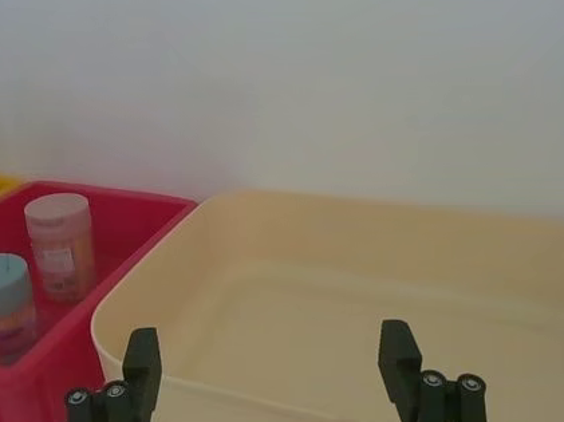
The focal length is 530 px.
Depth to the point at (82,232), please. Answer in inches. No need to be exact. About 16 in
Work out how far the point at (434,201) is from the camera's viewpoint. Answer in inches. No need to be exact. About 17 in
Work out how far the point at (504,386) is from the camera's viewpoint. Answer in inches. No need to be exact. About 14 in
Quick one: depth of the point at (56,332) (inches)? No need to be exact. About 11 in
